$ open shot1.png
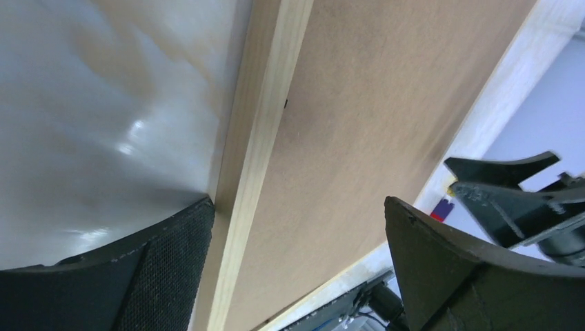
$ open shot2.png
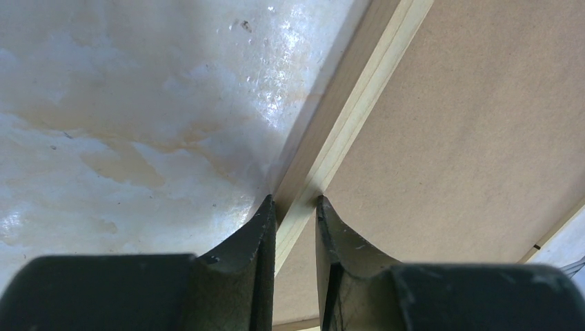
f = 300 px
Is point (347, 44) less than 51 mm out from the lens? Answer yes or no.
no
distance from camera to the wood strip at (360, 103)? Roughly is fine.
roughly 126 mm
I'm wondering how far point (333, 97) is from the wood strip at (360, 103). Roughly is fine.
roughly 11 mm
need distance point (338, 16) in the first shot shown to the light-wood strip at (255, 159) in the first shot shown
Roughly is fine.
roughly 74 mm
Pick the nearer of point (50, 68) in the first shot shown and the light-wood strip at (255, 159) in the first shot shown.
point (50, 68) in the first shot shown
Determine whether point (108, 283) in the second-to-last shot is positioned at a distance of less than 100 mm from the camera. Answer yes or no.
yes
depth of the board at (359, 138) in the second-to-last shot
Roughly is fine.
roughly 210 mm
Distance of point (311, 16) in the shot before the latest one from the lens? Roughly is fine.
roughly 123 mm
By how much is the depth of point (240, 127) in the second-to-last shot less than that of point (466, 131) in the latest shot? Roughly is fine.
59 mm
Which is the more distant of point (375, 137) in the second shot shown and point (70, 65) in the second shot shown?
point (375, 137) in the second shot shown
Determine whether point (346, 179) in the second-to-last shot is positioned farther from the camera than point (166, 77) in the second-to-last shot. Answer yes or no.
yes
